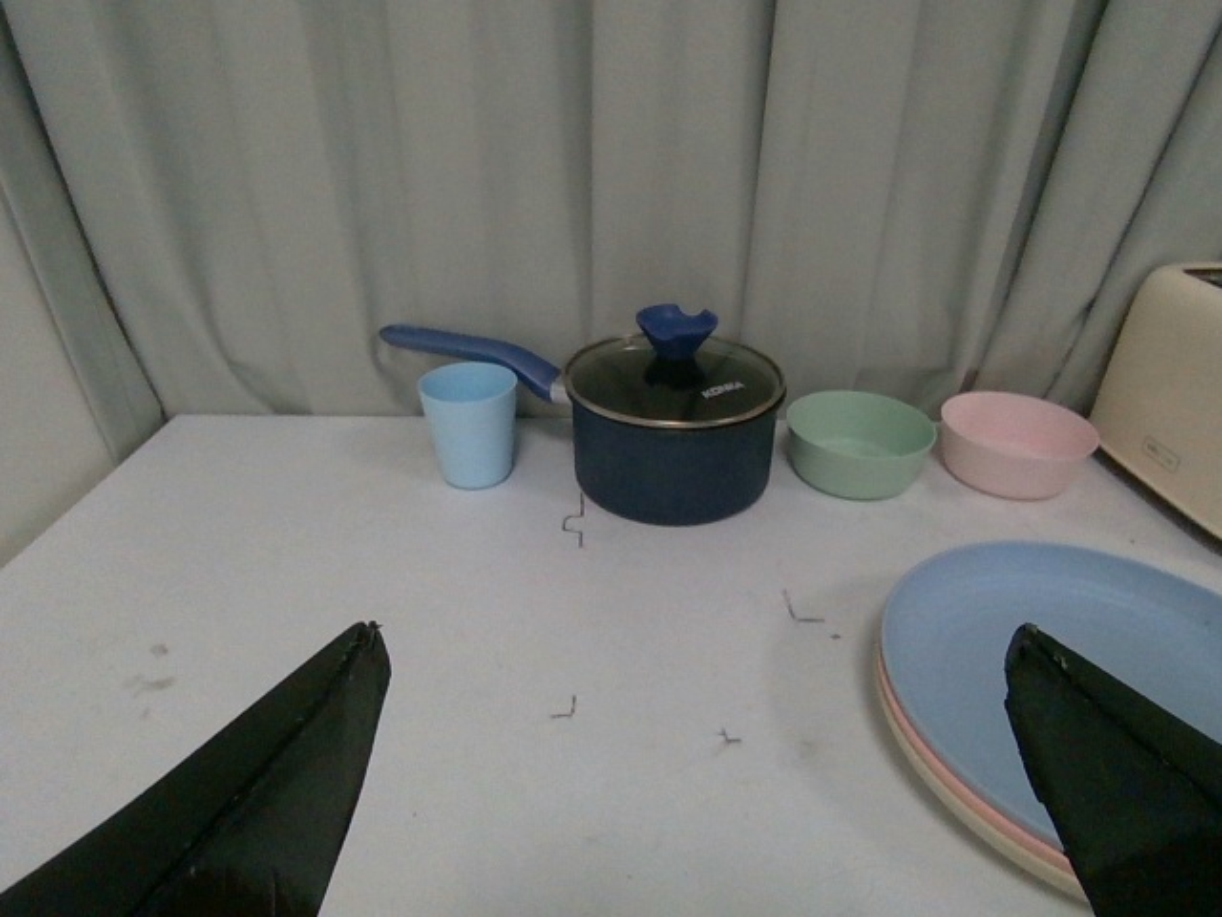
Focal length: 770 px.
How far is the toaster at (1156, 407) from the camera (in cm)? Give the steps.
True size ≈ 17.6 cm
Endpoints: (1156, 270), (1156, 493)
Size in the image = 493 - 270 = 223 px
Distance from the camera = focal length · true size / size in the image = 770 · 17.6 / 223 = 60.8 cm
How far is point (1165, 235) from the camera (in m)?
0.592
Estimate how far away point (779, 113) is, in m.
0.544
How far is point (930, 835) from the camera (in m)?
0.354
